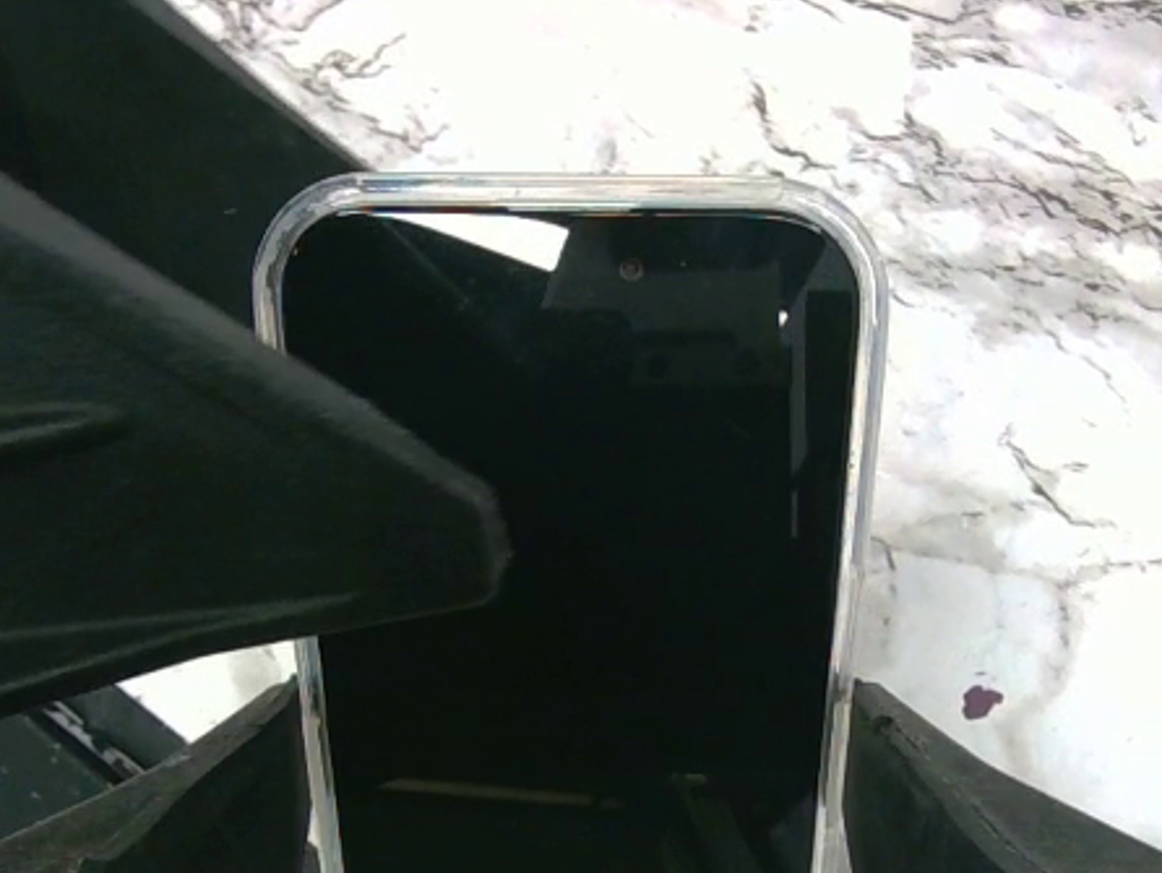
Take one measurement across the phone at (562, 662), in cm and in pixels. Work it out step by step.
Actual size ≈ 7.2 cm
Edge pixels: (301, 659), (843, 666)
Size in pixels = √((843 − 301)² + (666 − 659)²) = 542 px
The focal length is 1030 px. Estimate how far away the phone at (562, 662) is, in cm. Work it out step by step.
Depth = focal length × actual size ÷ size in pixels = 1030 × 7.2 ÷ 542 = 13.7 cm
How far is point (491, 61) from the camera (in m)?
0.286
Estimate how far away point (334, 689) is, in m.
0.137
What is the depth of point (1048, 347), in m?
0.242
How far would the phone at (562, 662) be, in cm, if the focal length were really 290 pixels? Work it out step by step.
Depth = focal length × actual size ÷ size in pixels = 290 × 7.2 ÷ 542 = 3.9 cm
